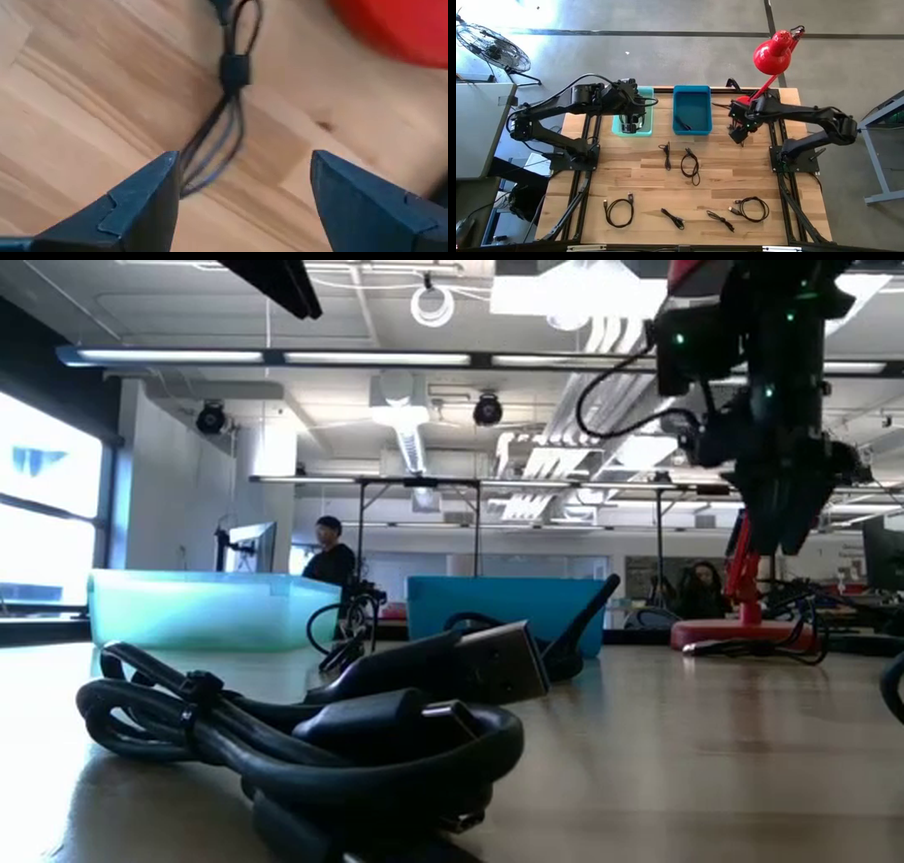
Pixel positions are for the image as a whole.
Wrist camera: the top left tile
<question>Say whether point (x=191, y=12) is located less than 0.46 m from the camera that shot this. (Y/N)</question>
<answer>Y</answer>
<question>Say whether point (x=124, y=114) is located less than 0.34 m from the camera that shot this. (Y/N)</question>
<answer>Y</answer>
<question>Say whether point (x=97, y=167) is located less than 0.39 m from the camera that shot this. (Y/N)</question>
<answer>Y</answer>
